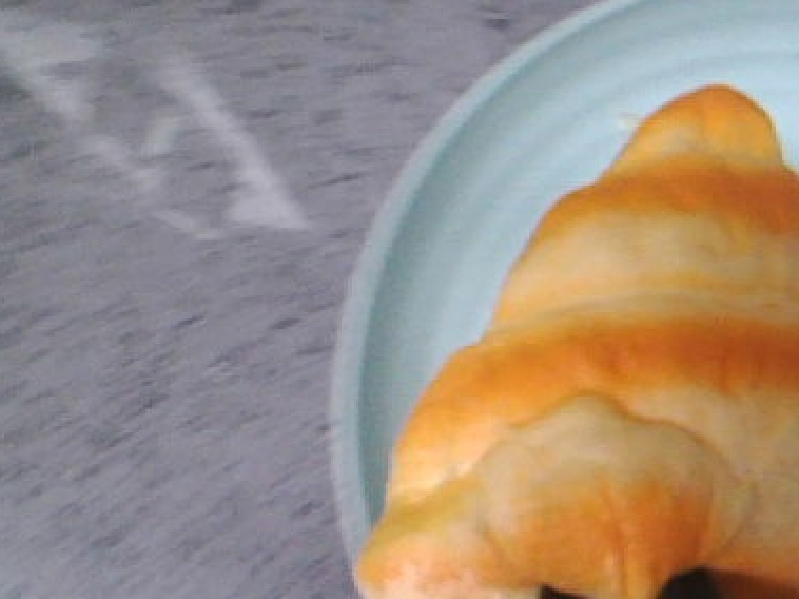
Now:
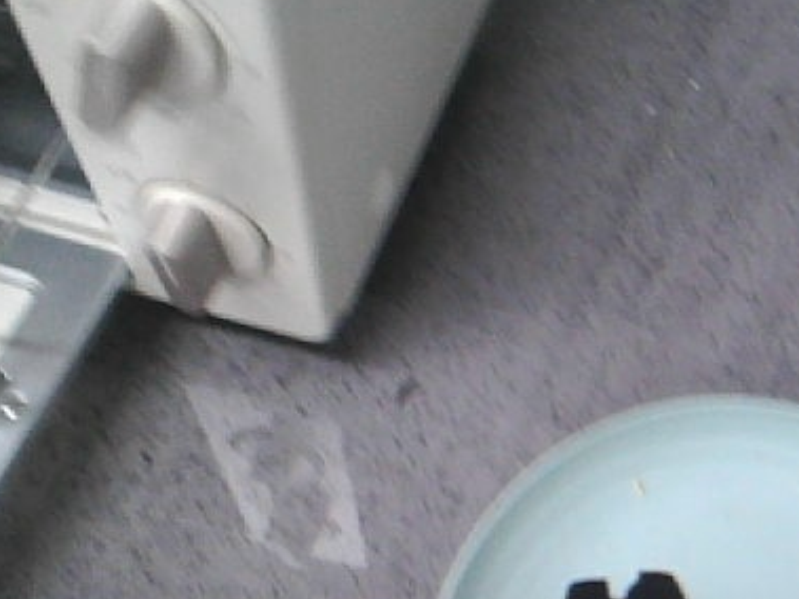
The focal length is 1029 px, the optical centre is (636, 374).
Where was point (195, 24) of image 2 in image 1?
out of view
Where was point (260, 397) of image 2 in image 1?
[42, 12]
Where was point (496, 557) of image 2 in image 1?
[421, 239]
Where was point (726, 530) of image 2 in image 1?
hidden
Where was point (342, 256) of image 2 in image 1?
out of view
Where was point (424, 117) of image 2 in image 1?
out of view
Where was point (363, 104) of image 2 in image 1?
out of view
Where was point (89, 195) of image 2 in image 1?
out of view
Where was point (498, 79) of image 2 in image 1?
out of view
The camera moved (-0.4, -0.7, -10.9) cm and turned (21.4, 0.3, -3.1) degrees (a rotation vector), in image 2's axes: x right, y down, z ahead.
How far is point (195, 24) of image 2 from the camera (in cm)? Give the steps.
Match in image 1: out of view, so can't triangulate
Depth by eye ≈ 21.9 cm
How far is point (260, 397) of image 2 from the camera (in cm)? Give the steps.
Match in image 1: (42, 12)
Lens distortion: small
Corrected for the turn = (42, 12) rotated by (-21.4, -0.3, 3.1) degrees = (81, 380)
Disparity in x = 81 − 260 = -179 px
Pixels from centre = 81 − 636 = -555 px
Depth = (focal length × move right − pixels from centre × move ahead) ÷ disparity = (1029 × (-0.4) − (-555) × (-10.9)) ÷ (-179) = (-411.6 − 6049.5) ÷ (-179) = -6461.1 ÷ (-179) = 36.1 cm
